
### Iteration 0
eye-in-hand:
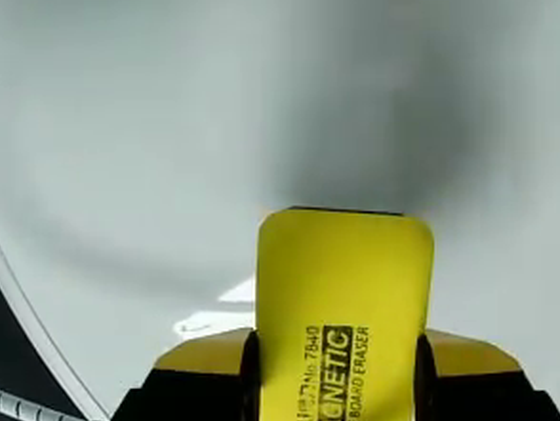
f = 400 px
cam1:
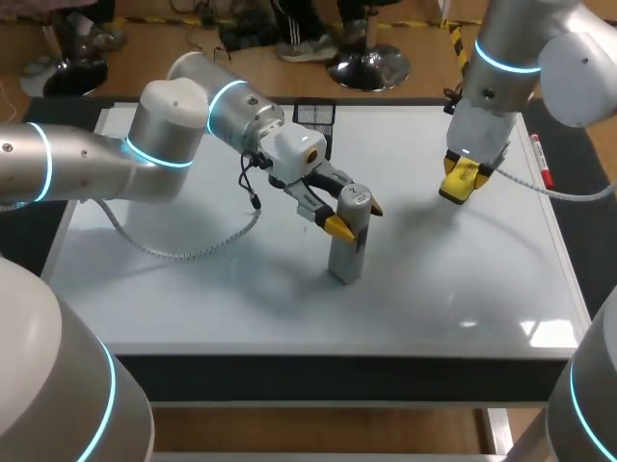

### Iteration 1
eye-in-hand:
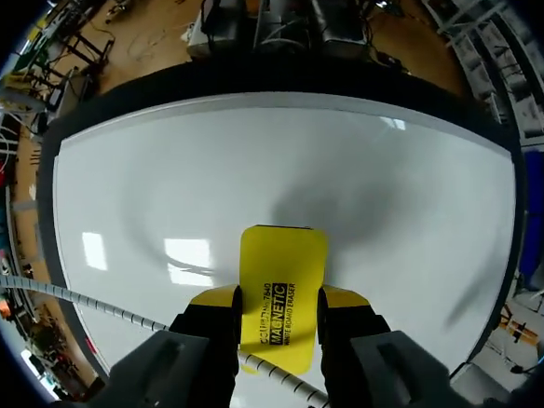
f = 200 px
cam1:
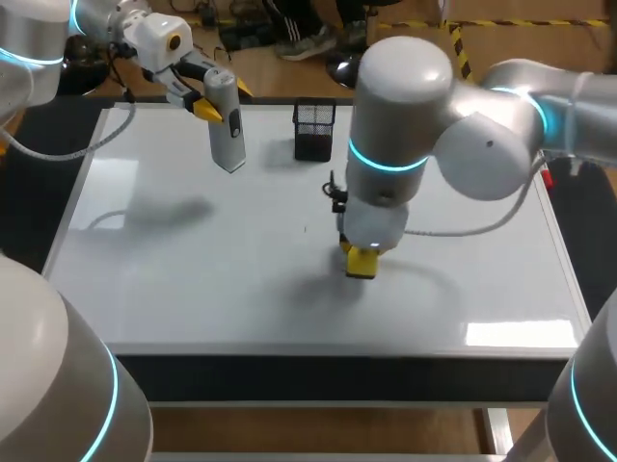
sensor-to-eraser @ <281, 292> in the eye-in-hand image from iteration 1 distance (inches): 3.7
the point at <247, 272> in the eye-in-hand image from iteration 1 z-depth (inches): 3.8
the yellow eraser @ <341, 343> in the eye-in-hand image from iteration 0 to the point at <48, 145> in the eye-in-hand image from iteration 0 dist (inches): 7.1
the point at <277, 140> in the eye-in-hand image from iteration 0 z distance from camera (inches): 7.2
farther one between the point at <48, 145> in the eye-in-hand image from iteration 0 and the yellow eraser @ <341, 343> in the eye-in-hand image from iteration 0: point at <48, 145> in the eye-in-hand image from iteration 0
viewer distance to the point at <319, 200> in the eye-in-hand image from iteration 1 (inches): 6.5
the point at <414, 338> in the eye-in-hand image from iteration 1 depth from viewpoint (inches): 6.8
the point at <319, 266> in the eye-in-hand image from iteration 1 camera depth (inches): 3.8
